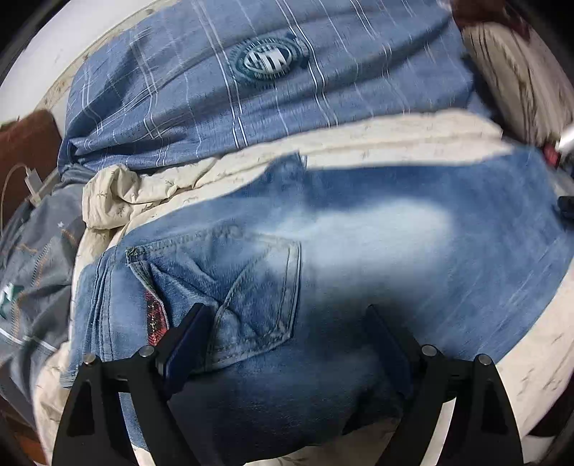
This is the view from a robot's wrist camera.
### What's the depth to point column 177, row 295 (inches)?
It's 4.8 inches away.

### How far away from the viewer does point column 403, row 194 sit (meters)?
Point column 403, row 194 sits about 0.172 meters away.

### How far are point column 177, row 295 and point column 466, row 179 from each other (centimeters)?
approx 28.2 centimeters

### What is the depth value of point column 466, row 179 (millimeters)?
It's 167 millimeters away.

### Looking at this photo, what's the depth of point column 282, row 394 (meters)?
The depth is 0.087 meters.

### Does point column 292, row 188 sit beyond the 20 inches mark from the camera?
no

